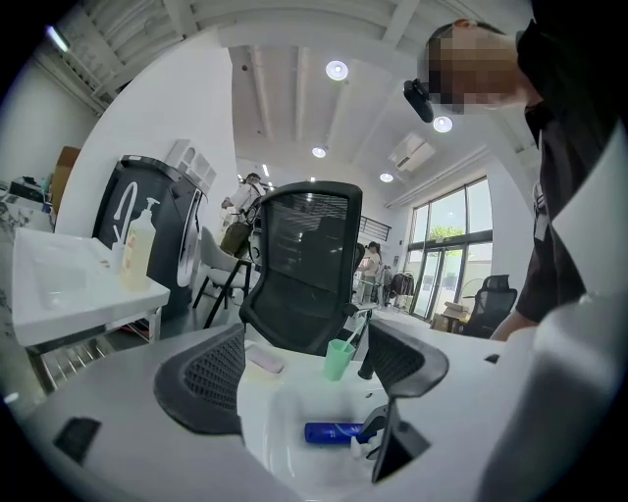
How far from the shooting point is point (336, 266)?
1.451 feet

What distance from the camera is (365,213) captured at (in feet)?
20.039

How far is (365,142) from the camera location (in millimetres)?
4269

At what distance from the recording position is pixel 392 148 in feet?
13.251

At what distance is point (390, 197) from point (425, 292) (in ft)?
13.794

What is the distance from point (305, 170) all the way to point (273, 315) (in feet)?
21.121

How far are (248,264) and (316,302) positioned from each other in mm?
700

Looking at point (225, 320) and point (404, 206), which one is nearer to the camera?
point (225, 320)

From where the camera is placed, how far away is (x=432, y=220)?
14.176ft

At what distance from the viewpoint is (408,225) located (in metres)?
5.181

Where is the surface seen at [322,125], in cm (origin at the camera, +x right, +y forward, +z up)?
(45.3, 443.8, 459.5)

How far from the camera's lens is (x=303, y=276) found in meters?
0.522

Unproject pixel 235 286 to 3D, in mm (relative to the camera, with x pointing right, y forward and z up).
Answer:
(-563, 1047, -269)

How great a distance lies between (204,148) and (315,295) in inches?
113.60

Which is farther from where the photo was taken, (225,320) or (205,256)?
(225,320)

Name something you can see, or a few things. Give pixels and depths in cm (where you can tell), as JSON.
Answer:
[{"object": "white pump bottle", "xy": [138, 249]}, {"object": "blue bottle", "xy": [334, 432]}, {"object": "green cup", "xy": [339, 360], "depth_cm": 29.8}]

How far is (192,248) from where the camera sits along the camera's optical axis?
999 millimetres

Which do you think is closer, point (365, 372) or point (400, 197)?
point (365, 372)
